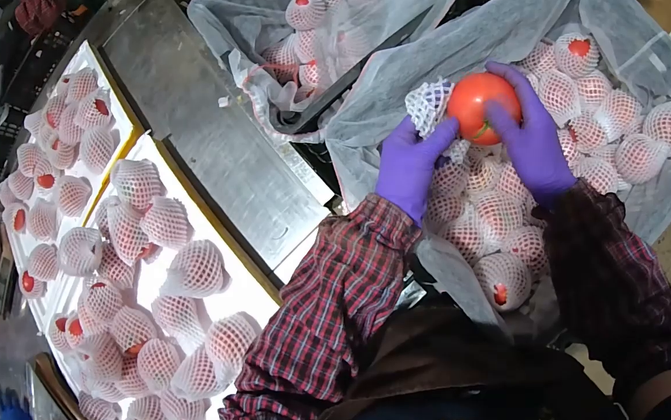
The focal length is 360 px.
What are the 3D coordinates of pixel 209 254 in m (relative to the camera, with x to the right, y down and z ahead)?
(-0.186, 0.062, 0.493)

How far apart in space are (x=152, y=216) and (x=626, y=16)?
0.770 m

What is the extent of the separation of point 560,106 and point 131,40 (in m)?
0.980

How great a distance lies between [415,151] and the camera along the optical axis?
1.078ft

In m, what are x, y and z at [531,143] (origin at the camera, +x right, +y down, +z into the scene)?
(0.180, -0.063, 0.290)

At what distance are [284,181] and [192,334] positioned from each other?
27.8 cm

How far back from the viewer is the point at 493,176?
0.510 metres

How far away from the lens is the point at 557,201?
11.40 inches

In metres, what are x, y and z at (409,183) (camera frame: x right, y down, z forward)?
(0.068, -0.024, 0.323)

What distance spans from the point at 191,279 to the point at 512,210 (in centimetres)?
48.2

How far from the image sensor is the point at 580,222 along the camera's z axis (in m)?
0.271

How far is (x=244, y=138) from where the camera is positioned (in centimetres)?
58.3

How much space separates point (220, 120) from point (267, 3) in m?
0.242

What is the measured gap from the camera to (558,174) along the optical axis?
0.952 feet

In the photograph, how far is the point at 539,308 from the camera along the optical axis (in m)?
0.354

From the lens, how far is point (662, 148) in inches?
13.12

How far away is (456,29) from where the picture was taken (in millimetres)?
363

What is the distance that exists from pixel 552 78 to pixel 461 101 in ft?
1.049
